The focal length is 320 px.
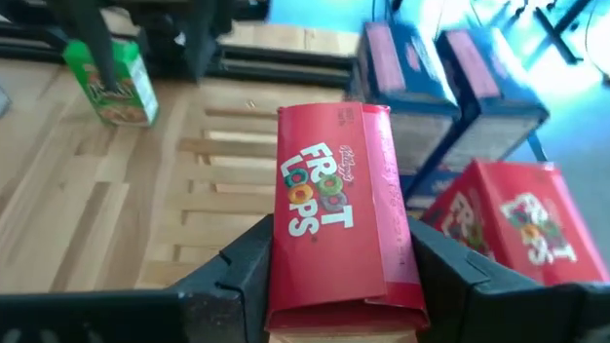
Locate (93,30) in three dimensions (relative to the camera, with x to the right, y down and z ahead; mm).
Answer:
(-131, -87, 194)

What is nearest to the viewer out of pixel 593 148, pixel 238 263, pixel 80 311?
pixel 80 311

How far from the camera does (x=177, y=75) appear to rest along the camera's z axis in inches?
21.40

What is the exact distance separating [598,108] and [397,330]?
2.909 meters

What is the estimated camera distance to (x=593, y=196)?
67.06 inches

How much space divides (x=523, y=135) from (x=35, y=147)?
1.857 ft

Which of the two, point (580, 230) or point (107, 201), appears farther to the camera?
point (107, 201)

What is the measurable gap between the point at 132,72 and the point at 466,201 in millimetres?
418

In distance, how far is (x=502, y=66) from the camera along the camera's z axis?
17.5cm

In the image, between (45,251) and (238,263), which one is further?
(45,251)

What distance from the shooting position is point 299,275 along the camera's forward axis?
0.078 m

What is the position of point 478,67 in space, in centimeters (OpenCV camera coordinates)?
(9.7, -5.8, 17.4)

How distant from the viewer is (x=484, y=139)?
17.8 centimetres

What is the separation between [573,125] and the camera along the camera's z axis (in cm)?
201.7

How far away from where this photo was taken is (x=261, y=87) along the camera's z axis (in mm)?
564

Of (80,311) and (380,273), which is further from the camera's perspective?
(380,273)

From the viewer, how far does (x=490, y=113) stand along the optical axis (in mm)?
161

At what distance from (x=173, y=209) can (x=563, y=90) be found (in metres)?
2.850

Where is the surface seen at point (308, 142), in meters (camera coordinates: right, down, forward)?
(0.001, -0.009, 0.097)

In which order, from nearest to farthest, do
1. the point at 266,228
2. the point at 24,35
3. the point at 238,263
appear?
the point at 238,263
the point at 266,228
the point at 24,35

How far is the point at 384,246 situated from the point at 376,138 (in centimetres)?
3.5

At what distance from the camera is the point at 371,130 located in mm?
100
